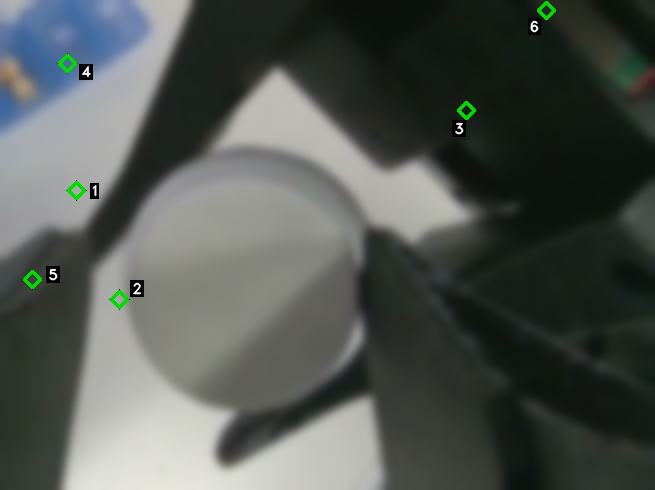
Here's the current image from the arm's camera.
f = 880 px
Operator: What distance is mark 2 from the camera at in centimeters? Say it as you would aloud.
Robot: thirty-eight centimetres
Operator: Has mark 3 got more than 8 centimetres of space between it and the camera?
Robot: yep
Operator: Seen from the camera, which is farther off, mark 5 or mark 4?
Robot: mark 4
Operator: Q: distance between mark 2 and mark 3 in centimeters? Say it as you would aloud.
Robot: twenty-five centimetres
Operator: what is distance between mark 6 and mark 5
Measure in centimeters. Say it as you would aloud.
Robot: nine centimetres
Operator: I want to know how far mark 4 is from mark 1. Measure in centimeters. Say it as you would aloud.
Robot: six centimetres
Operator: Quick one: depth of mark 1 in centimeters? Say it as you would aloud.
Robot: thirty-eight centimetres
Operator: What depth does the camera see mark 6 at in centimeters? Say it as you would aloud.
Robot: fourteen centimetres
